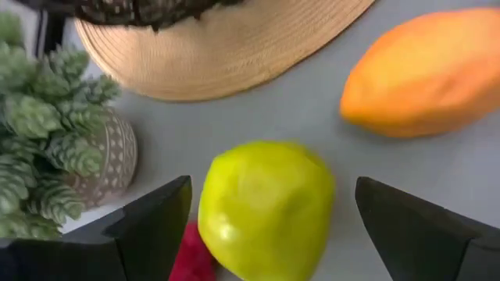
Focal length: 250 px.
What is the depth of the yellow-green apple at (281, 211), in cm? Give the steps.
Real span ≈ 6.5 cm
Edge pixels: (198, 206), (331, 215)
Apparent span = √((331 − 198)² + (215 − 206)²) = 133 px
Depth = focal length × real span ÷ apparent span = 250 × 6.5 ÷ 133 = 12.2 cm
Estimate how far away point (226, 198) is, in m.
0.117
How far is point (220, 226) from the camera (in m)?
0.115
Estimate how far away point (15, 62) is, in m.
0.129
